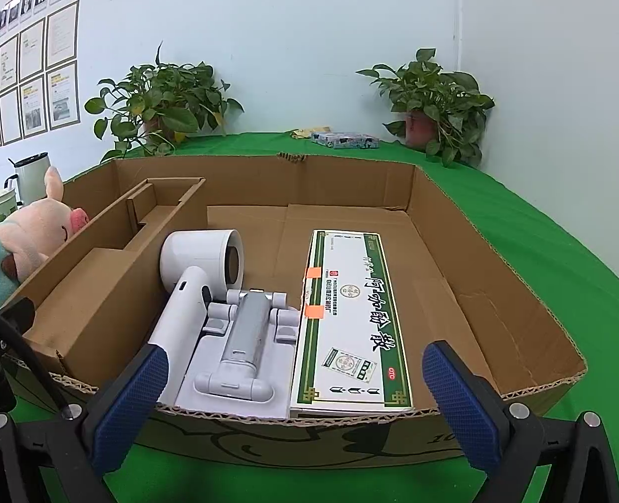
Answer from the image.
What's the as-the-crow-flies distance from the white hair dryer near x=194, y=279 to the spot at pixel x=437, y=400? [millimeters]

170 millimeters

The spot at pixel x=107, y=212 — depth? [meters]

0.242 meters

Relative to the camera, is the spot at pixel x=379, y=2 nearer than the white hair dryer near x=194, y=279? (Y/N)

N

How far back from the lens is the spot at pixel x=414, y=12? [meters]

0.856 meters

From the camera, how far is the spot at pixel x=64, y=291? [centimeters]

16.3 centimeters

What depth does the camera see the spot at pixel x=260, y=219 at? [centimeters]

38.2 centimeters

